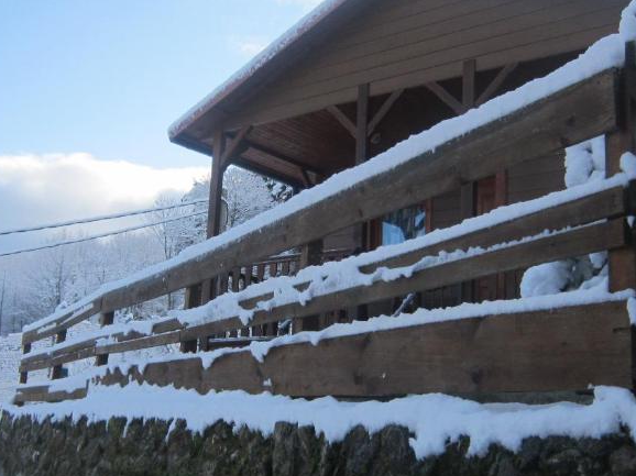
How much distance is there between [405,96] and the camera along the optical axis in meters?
10.7

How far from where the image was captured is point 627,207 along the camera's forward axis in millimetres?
2078

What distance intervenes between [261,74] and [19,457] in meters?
5.93

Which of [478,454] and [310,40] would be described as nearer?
[478,454]

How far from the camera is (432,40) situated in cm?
903

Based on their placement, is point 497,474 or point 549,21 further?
point 549,21

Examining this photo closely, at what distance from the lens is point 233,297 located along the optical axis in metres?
3.98

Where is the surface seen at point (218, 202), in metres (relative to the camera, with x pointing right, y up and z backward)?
(-1.51, 0.53, -10.98)

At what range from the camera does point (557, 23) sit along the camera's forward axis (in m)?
8.07

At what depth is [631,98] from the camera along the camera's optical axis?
7.27 feet

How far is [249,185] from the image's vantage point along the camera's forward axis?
113ft

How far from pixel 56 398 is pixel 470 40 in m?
6.08

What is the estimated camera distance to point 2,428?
9.40 meters

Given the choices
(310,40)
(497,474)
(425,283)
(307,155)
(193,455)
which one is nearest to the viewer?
(497,474)

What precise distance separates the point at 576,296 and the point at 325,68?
8329mm

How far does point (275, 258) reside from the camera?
10.5m

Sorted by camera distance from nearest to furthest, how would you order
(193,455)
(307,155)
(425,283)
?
(425,283), (193,455), (307,155)

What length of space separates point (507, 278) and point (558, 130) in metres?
5.22

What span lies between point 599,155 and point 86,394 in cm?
475

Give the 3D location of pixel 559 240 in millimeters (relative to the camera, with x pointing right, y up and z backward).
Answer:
(717, -7, -2249)

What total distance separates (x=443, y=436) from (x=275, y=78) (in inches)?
347

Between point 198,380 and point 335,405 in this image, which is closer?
point 335,405

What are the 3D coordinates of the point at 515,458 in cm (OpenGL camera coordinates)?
(55, -62, -211)
